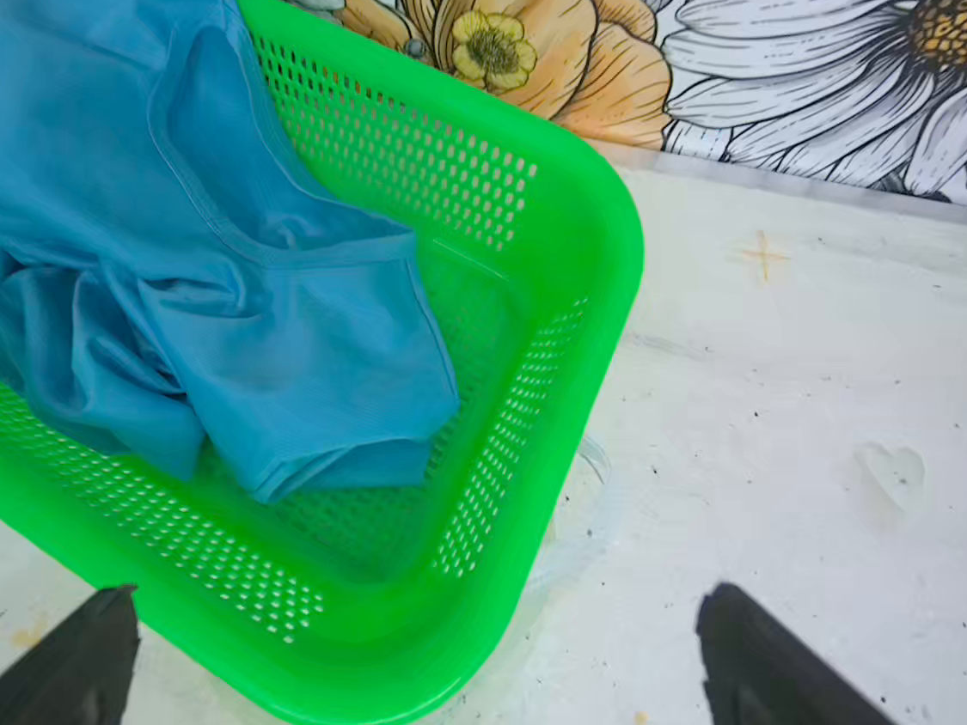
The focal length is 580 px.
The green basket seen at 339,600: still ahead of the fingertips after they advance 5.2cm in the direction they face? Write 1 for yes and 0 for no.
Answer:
1
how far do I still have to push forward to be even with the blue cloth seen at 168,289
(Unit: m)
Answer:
0.211m
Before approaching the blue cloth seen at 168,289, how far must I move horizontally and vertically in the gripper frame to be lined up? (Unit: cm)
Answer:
Left: 12.7cm / down: 4.5cm
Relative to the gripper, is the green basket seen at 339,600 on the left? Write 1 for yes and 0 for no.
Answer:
1
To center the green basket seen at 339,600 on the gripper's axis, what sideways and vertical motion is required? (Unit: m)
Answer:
Left: 0.036m / down: 0.160m
